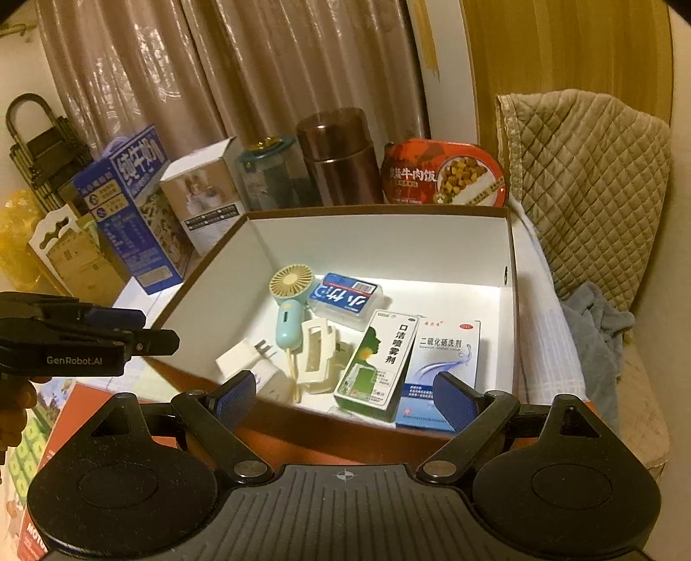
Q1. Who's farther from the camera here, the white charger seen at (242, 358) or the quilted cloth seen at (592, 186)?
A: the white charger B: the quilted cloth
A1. B

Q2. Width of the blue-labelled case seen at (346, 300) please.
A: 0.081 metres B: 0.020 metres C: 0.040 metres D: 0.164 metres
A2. A

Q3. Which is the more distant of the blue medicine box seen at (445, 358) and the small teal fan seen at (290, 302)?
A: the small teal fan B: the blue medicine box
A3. A

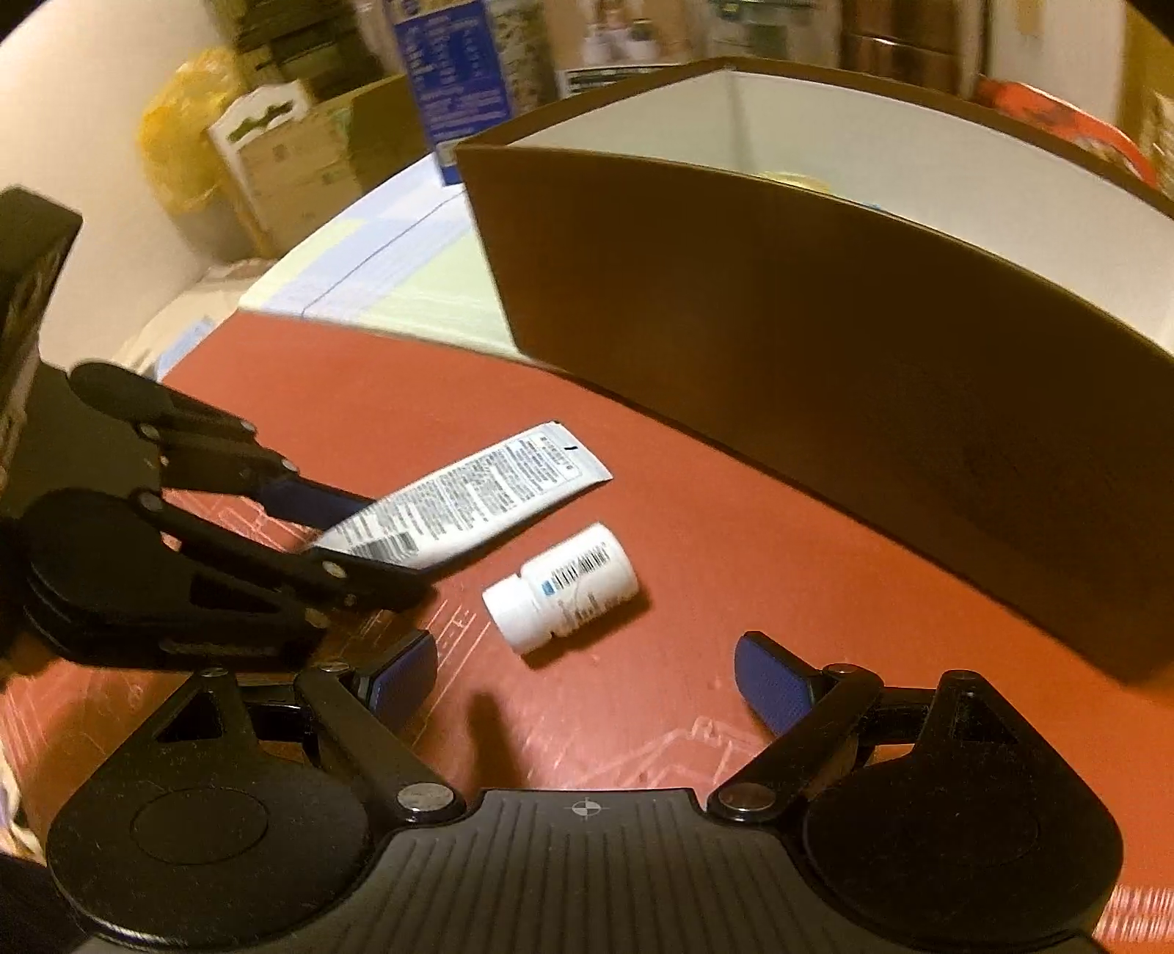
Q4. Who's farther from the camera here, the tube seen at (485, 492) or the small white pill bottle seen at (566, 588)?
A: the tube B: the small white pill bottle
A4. A

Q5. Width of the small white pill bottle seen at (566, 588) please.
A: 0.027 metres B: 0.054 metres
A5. A

